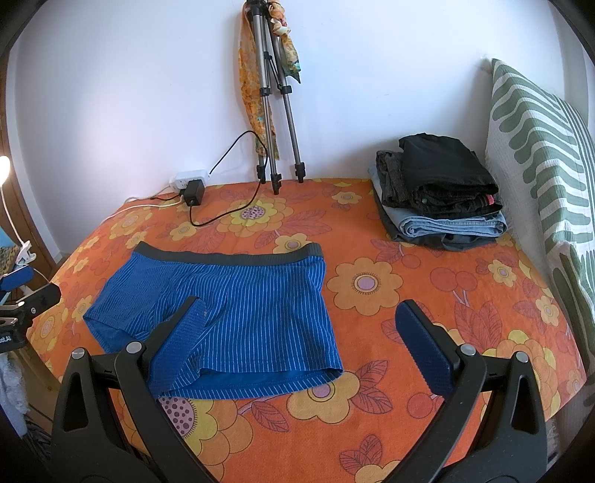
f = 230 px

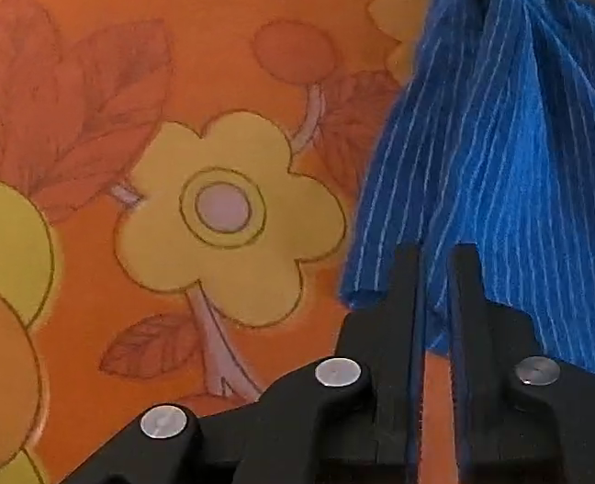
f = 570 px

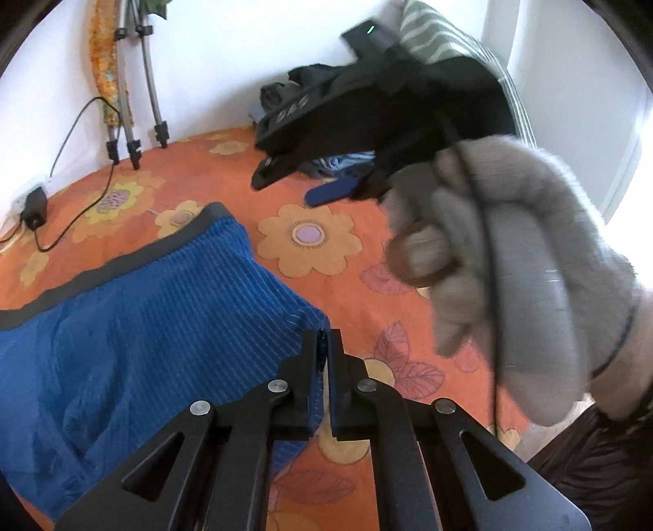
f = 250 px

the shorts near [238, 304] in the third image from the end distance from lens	27 cm.
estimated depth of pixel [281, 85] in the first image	44 cm.
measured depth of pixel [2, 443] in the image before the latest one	12 cm.
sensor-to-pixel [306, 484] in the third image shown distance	10 cm.
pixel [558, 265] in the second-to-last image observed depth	16 cm.
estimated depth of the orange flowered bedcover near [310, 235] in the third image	24 cm.
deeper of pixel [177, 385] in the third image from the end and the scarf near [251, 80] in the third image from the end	The scarf near [251, 80] in the third image from the end.
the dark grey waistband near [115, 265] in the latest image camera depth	18 cm.
